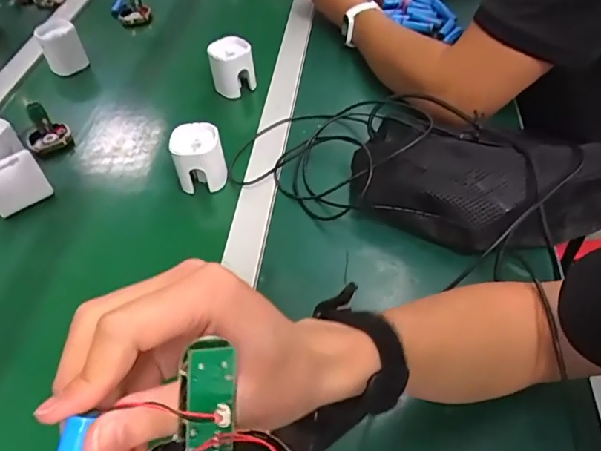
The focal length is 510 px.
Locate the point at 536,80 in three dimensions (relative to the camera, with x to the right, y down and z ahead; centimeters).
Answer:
(26.5, -16.3, 57.3)

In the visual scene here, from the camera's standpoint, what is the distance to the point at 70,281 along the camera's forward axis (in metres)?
0.598

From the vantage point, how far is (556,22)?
0.533m

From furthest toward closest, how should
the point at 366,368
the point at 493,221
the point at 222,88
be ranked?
1. the point at 222,88
2. the point at 493,221
3. the point at 366,368

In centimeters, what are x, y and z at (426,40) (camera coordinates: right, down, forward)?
(16.3, -24.0, 66.0)

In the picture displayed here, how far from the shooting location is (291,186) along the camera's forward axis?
1.959ft

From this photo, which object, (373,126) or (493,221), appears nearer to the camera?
(493,221)

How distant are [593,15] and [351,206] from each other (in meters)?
0.315

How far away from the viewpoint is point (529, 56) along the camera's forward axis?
1.781 feet

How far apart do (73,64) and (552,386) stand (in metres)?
0.824

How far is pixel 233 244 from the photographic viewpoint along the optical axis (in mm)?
546

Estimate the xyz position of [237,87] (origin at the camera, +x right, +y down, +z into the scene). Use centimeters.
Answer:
(-9.2, -20.4, 75.0)

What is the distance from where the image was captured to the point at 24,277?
0.579m

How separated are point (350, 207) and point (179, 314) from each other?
37.3 centimetres

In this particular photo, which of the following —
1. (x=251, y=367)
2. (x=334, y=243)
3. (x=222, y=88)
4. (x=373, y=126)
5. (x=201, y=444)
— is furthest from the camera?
(x=222, y=88)

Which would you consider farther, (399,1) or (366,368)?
(399,1)

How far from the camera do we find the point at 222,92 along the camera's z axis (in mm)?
760

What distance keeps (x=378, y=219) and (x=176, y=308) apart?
379 millimetres

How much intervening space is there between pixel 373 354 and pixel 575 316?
0.162 m

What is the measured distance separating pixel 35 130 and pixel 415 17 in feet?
2.025

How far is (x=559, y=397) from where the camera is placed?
382 mm

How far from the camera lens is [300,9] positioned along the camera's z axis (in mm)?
919
